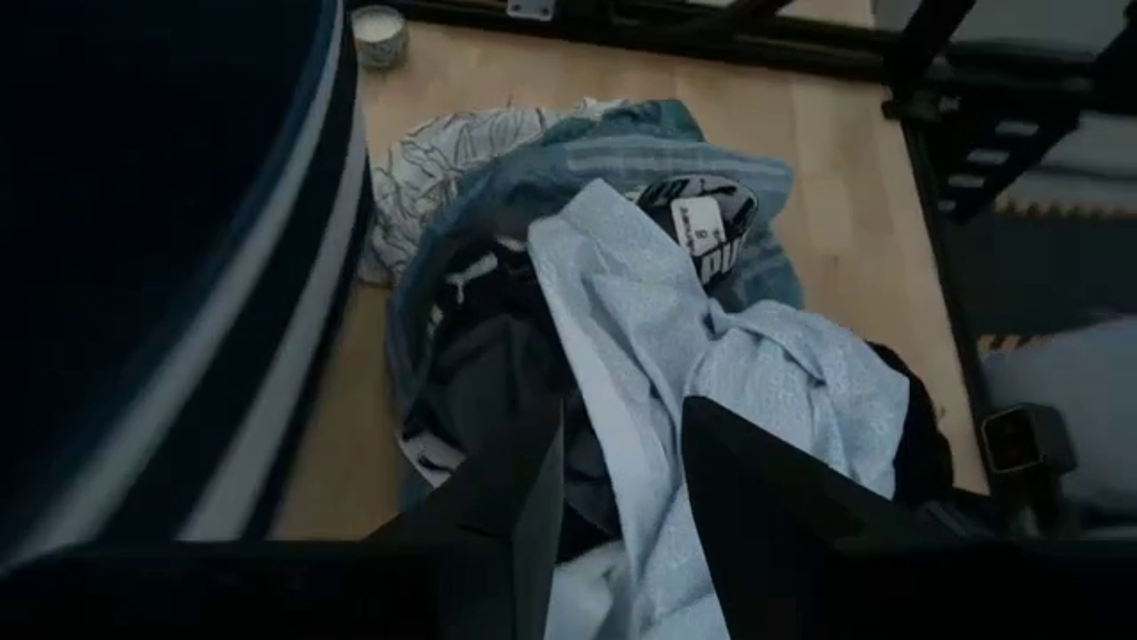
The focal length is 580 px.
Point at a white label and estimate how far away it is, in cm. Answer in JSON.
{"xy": [700, 233], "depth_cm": 38.0}
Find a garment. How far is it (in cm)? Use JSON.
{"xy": [661, 349], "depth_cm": 29.3}
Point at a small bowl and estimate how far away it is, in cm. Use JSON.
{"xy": [381, 32], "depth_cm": 57.0}
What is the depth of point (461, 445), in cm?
30.3
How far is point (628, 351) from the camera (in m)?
0.289
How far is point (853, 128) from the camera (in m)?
0.603
